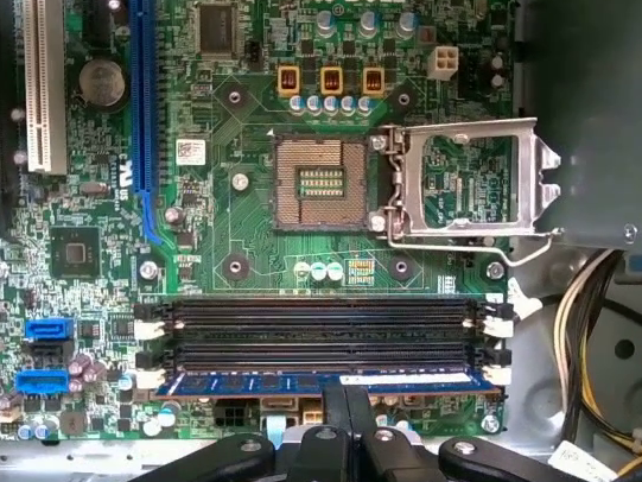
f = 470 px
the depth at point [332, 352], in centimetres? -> Maybe 20.9cm.
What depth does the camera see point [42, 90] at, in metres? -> Around 0.192m.
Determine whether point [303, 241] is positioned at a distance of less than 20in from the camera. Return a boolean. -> True
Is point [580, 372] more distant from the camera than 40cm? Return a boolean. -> False
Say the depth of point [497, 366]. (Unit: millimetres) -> Estimated at 202mm.
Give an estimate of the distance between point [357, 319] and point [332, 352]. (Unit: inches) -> Best guess: 0.7in.
